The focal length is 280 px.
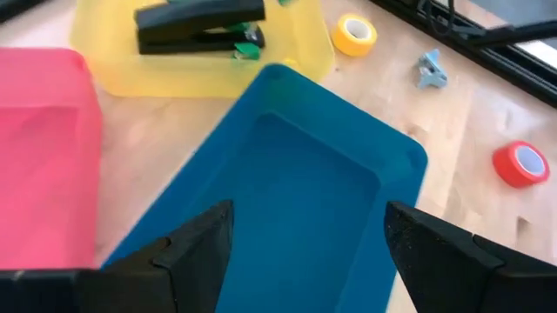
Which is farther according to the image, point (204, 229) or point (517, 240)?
point (517, 240)

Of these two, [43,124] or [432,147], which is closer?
[43,124]

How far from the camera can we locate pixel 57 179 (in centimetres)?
24.9

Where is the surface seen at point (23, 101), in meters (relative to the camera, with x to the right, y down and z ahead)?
(-0.245, -0.055, 0.265)

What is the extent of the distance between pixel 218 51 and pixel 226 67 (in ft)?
0.300

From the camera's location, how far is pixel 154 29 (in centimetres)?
30.5

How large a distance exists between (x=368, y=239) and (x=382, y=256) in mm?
40

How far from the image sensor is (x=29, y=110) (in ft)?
0.886

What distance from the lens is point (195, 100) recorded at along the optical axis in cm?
31.9

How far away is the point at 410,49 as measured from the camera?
45.1cm

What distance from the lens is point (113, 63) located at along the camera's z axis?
252 millimetres

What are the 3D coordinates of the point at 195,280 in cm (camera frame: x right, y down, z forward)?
(-2.2, 3.1, 7.1)

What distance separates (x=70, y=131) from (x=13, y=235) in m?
0.100

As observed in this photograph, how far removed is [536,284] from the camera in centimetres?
4.8

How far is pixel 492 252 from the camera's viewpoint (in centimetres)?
6.4

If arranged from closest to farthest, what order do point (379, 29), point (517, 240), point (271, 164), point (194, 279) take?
point (194, 279)
point (271, 164)
point (517, 240)
point (379, 29)

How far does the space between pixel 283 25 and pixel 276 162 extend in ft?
0.690
